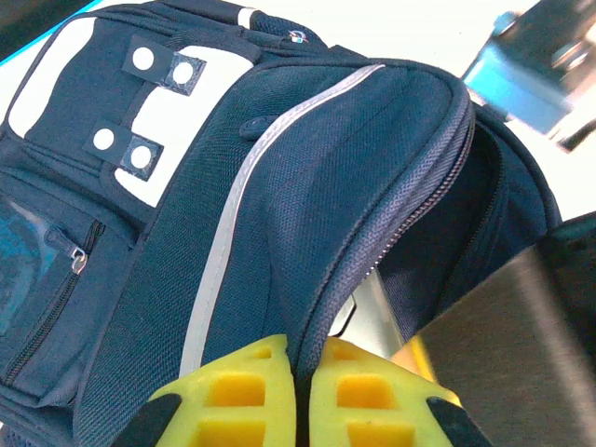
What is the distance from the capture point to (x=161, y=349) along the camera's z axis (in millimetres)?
125

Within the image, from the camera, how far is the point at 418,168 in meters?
0.08

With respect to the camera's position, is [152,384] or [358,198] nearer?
[358,198]

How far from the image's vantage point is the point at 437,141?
87 millimetres

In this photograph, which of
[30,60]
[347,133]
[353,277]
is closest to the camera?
[353,277]

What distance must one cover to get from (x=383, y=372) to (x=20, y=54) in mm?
482

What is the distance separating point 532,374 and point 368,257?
5.0 cm

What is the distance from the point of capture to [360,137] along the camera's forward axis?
0.10 m

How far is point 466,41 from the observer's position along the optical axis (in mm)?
362

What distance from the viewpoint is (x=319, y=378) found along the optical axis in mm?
68

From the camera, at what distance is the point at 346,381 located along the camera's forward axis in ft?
0.23

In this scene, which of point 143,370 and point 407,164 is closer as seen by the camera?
point 407,164

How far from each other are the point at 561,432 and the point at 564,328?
0.075ft

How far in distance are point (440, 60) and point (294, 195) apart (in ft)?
1.09

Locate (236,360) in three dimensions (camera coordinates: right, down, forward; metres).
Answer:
(-0.013, 0.029, 0.076)

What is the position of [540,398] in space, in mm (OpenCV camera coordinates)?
(57, 41, 84)

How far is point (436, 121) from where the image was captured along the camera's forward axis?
0.09 metres

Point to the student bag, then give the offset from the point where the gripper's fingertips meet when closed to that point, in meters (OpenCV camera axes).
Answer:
(307, 187), offset (0.001, -0.044, 0.006)
